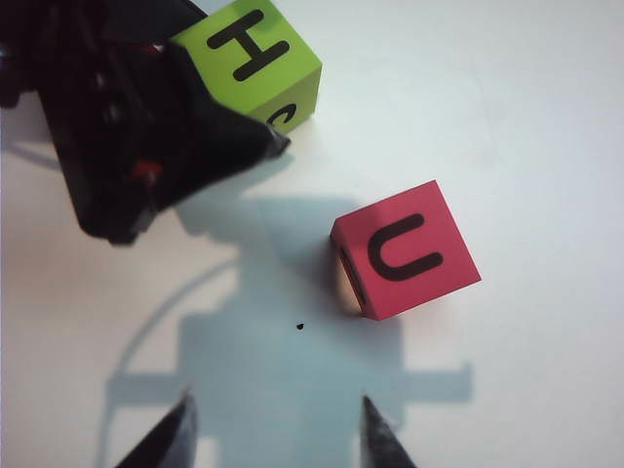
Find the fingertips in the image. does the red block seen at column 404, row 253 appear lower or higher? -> higher
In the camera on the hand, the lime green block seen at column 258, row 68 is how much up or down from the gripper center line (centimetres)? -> 3.9 up
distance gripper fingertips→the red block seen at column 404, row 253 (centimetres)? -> 11.6
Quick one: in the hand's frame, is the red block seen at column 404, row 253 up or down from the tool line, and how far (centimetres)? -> 3.0 down
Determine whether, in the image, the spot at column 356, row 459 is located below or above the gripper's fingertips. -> below
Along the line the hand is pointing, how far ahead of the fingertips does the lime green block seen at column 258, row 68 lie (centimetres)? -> 15.3
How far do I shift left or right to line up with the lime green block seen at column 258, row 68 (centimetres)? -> 2.1 to the left
